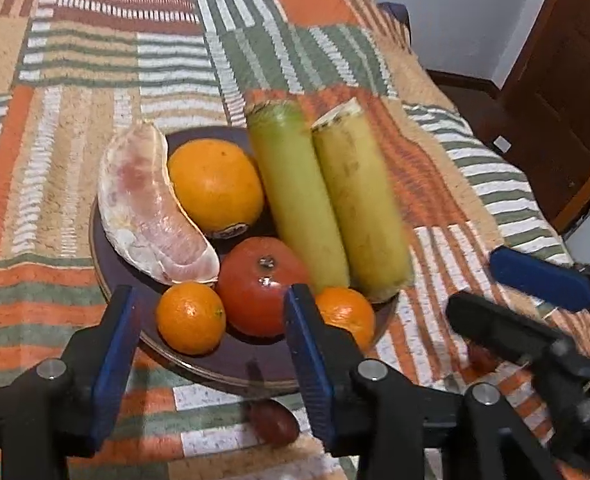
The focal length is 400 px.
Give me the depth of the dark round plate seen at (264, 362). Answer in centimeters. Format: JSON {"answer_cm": 19.2}
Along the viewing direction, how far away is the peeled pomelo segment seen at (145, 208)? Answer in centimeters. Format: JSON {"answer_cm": 19.6}
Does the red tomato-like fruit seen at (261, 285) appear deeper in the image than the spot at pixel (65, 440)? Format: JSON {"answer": true}
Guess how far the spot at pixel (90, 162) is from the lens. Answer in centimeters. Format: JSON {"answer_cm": 25.3}
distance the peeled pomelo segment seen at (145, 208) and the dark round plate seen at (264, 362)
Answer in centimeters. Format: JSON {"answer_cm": 10.1}
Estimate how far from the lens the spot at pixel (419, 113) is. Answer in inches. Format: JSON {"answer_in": 17.1}
